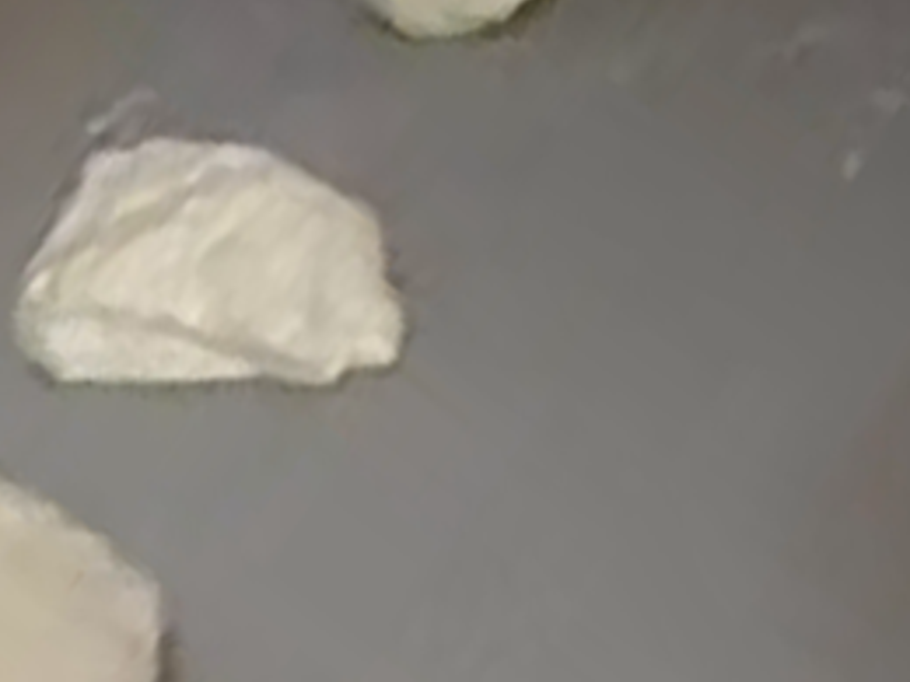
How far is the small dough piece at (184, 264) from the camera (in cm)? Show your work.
Edges: (15, 302), (402, 300)
True span ≈ 10.6 cm
Span in the image = √((402 - 15)² + (302 - 300)²) = 387 px
Focal length ≈ 2810 px
Depth = focal length × true span / span in the image = 2810 × 10.6 / 387 = 77.0 cm
